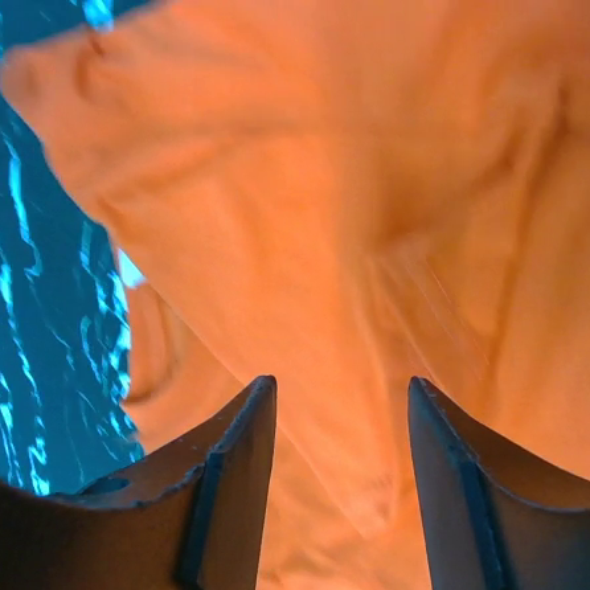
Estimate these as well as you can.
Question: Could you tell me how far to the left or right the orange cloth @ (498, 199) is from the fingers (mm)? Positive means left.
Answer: -53

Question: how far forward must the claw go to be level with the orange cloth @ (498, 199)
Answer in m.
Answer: 0.062

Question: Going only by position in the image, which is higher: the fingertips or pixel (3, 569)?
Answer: the fingertips

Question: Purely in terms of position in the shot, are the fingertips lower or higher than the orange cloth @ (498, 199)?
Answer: lower

